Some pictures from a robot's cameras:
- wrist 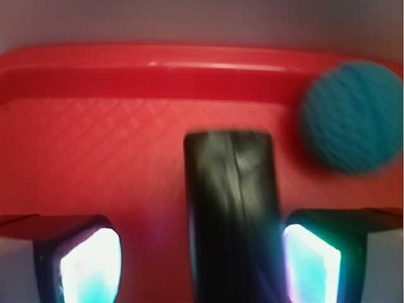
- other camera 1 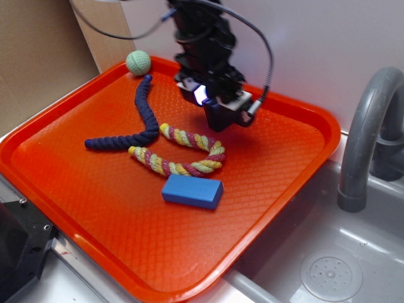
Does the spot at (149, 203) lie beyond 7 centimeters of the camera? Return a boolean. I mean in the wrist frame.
true
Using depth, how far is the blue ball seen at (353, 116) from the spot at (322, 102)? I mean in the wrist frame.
1.3 centimeters
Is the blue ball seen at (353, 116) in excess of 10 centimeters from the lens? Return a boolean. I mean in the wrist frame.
false
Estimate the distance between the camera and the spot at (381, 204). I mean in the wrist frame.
9.5 centimeters
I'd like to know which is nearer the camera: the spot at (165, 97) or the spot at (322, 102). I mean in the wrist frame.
the spot at (322, 102)
